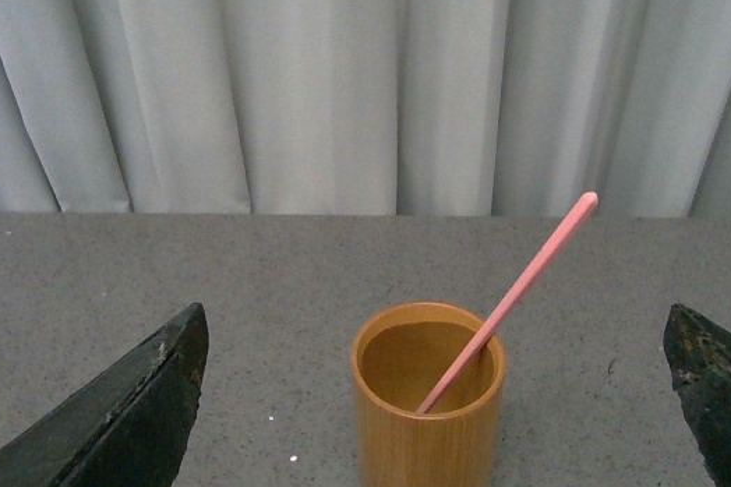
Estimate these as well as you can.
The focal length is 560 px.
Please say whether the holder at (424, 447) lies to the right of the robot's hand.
yes
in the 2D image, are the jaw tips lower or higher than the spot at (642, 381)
higher
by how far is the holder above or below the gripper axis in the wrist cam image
179 mm down
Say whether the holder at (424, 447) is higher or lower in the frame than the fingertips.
lower
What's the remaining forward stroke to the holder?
101 mm
